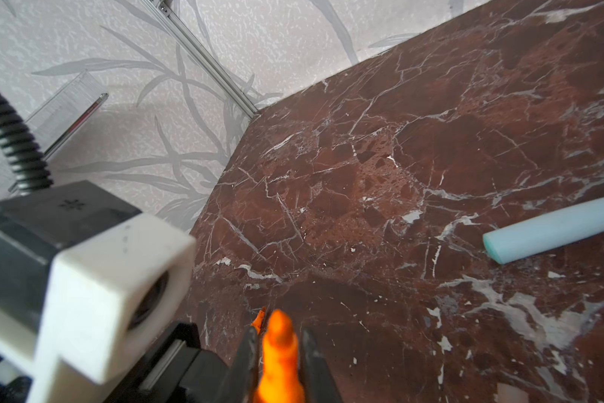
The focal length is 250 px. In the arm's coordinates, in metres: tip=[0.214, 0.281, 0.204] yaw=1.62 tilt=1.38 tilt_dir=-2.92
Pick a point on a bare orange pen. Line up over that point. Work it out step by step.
Bare orange pen: pixel (280, 392)
Going straight down, the gripper lands at: (271, 338)
Error right in the image ≈ 0.017 m
Error up in the image ≈ -0.021 m
Image right, in the arm's axes = (cos(yaw), sin(yaw)) = (cos(1.62), sin(1.62)) = (-0.049, 0.999)
Image up, in the arm's axes = (-sin(yaw), cos(yaw)) = (-0.999, -0.049)
Move = error right × image right + error up × image up = 0.017 × (-0.049, 0.999) + (-0.021) × (-0.999, -0.049) = (0.020, 0.018) m
Target = tip + move = (0.214, 0.281) + (0.020, 0.018) = (0.234, 0.299) m
Length of the move = √(0.020² + 0.018²) = 0.027 m
Already lined up (within 0.02 m)? 0.027 ≥ 0.02, so no
